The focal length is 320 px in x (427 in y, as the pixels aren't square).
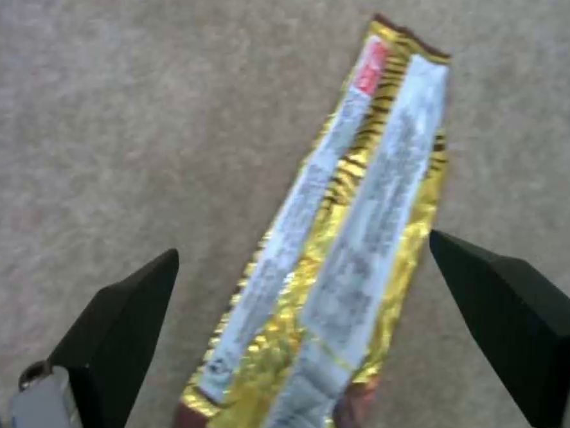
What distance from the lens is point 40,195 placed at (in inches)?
5.93

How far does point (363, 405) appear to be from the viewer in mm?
143

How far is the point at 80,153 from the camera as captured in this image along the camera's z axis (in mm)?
158

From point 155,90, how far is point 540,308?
176mm

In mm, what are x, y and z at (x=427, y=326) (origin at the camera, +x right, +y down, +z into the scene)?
(70, 41, 157)

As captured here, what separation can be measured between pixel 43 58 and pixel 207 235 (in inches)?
4.61

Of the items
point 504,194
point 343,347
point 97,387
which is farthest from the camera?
point 504,194

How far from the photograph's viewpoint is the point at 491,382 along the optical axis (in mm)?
154

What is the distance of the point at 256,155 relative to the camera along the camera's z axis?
168 mm

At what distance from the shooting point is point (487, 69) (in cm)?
20.0

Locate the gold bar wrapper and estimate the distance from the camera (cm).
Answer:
[341, 243], 15.2 cm

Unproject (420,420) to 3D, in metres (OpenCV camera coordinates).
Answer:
(0.062, 0.071, 0.146)

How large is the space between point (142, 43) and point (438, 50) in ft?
0.58

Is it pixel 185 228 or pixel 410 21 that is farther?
pixel 410 21

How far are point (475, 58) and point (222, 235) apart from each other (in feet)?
0.58

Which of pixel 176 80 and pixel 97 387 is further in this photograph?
pixel 176 80

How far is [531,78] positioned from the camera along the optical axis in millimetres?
202

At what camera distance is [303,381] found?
13.6cm
